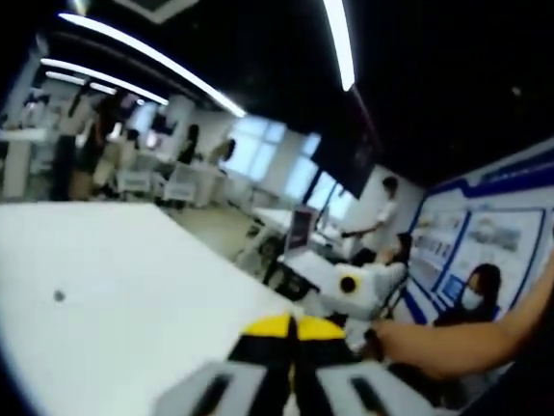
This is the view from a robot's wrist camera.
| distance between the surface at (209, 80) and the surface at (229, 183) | 2.53 metres |
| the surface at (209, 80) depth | 3.71 metres |
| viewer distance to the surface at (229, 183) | 4.71 metres |
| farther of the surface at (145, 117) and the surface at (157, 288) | the surface at (145, 117) |
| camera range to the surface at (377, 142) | 0.96 metres |
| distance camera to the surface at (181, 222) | 2.74 metres |
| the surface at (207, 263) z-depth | 0.76 metres |
